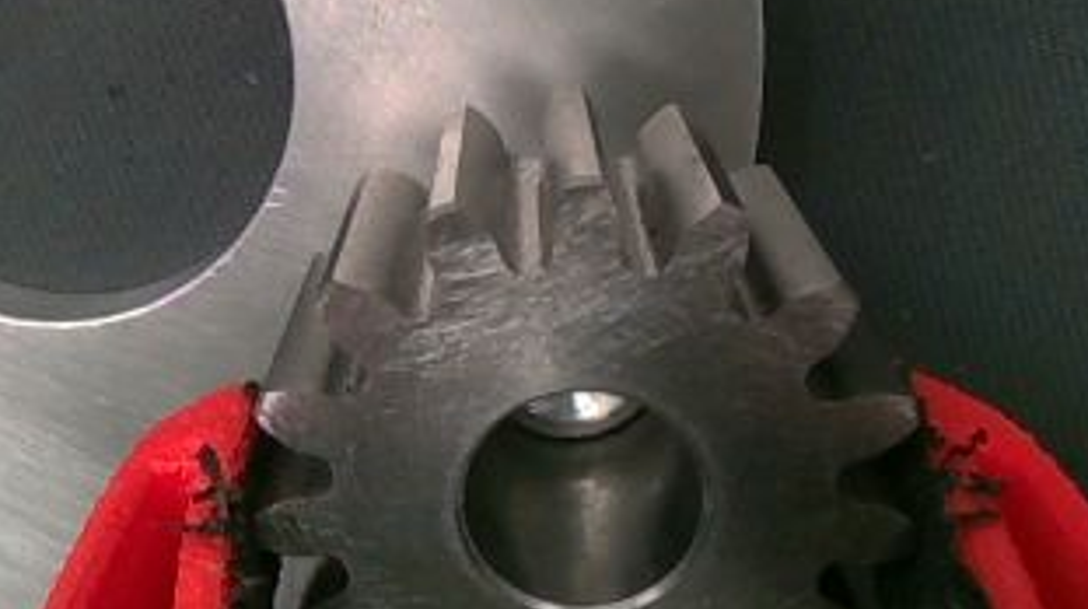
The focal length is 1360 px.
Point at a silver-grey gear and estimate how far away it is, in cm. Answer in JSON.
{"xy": [568, 432], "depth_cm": 9.3}
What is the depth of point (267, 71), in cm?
13.4
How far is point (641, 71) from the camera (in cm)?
12.6
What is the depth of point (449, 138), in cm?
9.5
